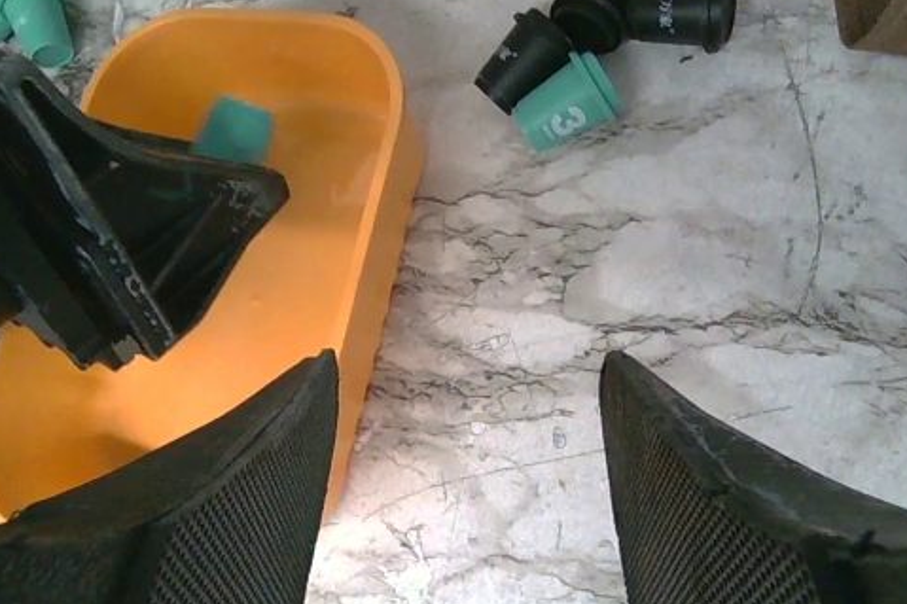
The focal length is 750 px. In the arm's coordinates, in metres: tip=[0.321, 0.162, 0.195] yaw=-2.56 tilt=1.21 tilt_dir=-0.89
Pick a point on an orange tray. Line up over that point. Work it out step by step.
Orange tray: pixel (55, 425)
Spot straight below the gripper: (576, 459)
Offset right in the picture: about -0.243 m
Offset up in the picture: about 0.020 m
Picture right, in the arm's axes = (cos(yaw), sin(yaw)) = (cos(-2.56), sin(-2.56)) = (-0.836, -0.549)
Picture up, in the arm's axes = (-sin(yaw), cos(yaw)) = (0.549, -0.836)
Move = offset right * picture right + offset up * picture up = -0.243 * (-0.836, -0.549) + 0.020 * (0.549, -0.836) = (0.214, 0.117) m
New position = tip + move = (0.321, 0.162) + (0.214, 0.117) = (0.535, 0.279) m
Distance to move = sqrt(0.214^2 + 0.117^2) = 0.244 m
Lined up before moving (within 0.02 m)? 0.244 >= 0.02, so no
